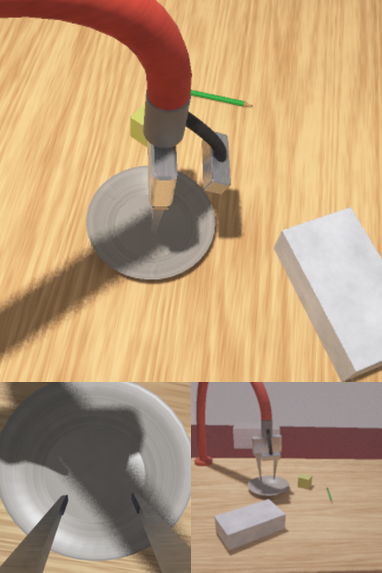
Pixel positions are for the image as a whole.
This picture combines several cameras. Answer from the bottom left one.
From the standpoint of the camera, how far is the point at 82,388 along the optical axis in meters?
0.127

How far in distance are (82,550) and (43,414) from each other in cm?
13.8

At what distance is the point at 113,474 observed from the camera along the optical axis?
166mm

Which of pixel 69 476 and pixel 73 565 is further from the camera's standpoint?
pixel 73 565

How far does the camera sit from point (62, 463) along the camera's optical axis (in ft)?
0.538

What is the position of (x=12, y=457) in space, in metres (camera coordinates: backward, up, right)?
(-0.150, 0.017, -0.072)

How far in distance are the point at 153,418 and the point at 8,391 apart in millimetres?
122

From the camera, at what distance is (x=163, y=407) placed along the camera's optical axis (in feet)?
0.418

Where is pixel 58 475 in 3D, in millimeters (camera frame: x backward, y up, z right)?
(-168, 2, -36)

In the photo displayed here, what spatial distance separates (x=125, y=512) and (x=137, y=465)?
5.3cm

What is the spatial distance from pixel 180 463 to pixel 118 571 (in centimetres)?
15.5

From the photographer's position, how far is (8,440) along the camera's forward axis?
142 mm

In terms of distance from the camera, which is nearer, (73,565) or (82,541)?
(82,541)

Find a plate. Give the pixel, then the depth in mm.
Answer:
[94,465], 164 mm

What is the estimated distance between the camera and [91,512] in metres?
0.183

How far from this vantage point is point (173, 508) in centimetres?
16.2

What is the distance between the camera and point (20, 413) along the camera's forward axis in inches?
5.22
